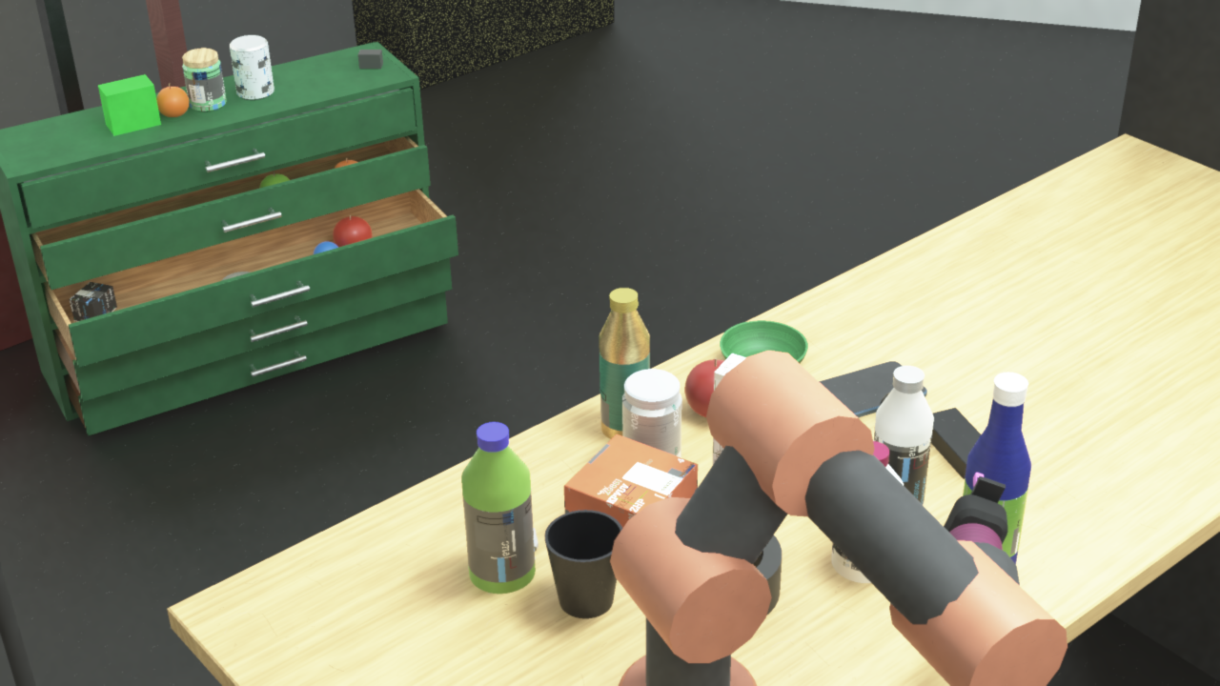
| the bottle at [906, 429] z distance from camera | 166 cm |
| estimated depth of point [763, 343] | 199 cm |
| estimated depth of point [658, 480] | 169 cm |
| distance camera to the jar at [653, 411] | 174 cm |
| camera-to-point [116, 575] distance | 297 cm |
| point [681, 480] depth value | 169 cm |
